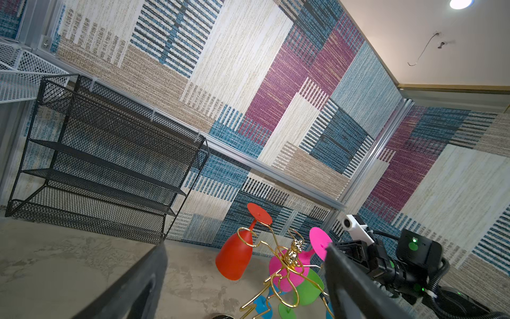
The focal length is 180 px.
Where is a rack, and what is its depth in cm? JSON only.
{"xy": [85, 168], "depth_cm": 50.1}
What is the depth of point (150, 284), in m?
0.076
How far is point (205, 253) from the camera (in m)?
0.683
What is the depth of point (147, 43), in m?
0.460
